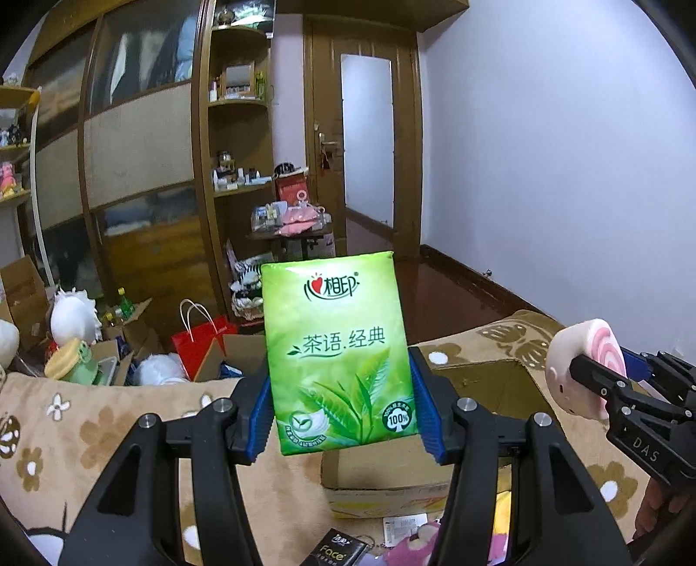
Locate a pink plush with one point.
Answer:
(413,548)

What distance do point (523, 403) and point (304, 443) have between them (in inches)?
12.14

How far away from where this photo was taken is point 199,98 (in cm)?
84.4

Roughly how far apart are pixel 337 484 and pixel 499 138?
1.725 metres

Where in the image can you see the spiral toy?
(573, 344)

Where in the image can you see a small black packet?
[339,554]

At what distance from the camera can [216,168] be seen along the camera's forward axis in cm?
114.3

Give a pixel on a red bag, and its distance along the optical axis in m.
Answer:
(200, 340), 0.778 m

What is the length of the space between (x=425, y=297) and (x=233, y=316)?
1.156 m

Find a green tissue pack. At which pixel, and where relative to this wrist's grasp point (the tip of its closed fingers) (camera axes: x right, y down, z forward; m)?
[337,348], offset (-0.002, -0.013, -0.042)

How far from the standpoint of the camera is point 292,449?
0.261 feet

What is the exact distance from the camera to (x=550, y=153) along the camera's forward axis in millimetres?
923

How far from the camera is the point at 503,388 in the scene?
0.303 metres

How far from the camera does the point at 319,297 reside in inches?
3.64

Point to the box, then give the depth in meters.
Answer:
[486,383], 0.300 meters

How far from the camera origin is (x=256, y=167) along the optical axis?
1.292 metres

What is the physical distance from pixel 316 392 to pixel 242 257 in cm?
147.9

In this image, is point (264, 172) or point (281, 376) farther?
point (264, 172)

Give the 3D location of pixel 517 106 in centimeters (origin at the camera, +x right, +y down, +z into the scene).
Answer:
(95.6, -98.7, 100.3)

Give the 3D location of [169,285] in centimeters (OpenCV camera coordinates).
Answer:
(-93.2, 0.4, 121.1)

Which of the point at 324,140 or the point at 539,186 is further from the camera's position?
the point at 324,140

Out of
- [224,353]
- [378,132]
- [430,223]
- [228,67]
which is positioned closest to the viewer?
[224,353]

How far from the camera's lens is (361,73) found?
1556 millimetres
